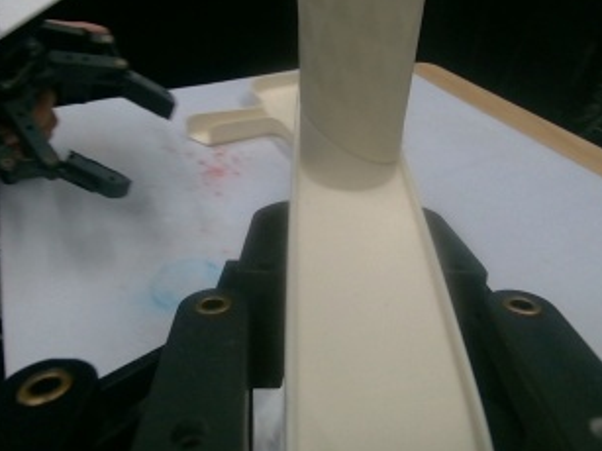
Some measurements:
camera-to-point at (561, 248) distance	12.6 in
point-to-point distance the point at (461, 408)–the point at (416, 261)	1.1 in
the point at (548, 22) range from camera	54.7 in
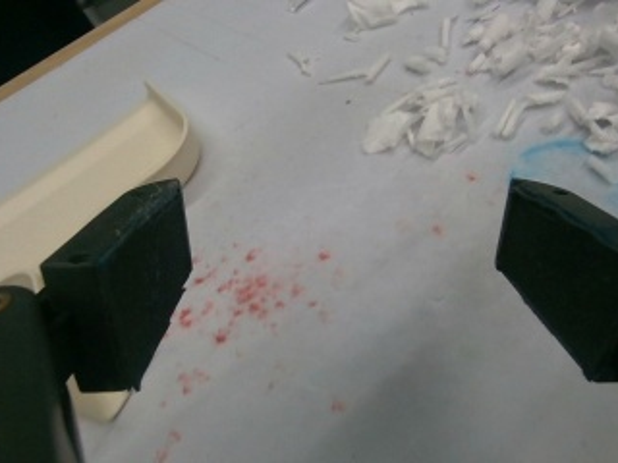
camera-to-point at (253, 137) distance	9.0 in
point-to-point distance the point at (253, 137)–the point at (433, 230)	4.5 in
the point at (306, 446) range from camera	5.1 in
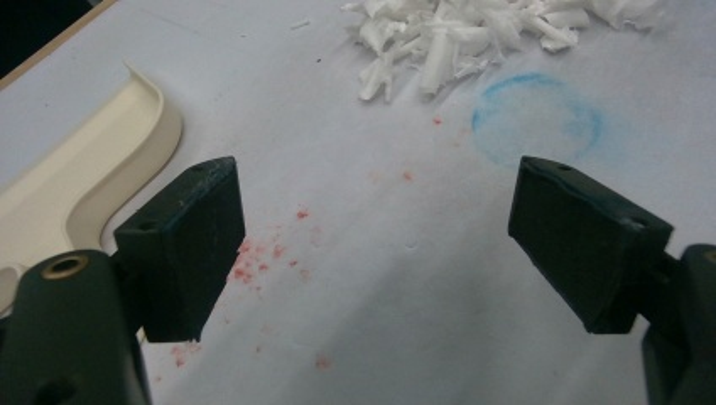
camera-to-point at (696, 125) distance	4.8 in
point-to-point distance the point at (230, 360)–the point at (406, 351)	2.5 in
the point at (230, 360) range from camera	5.1 in
